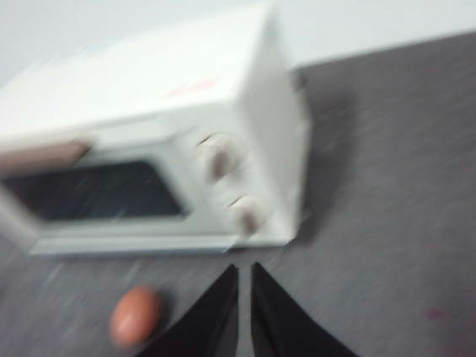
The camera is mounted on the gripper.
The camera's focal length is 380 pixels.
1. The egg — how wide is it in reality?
44 mm.
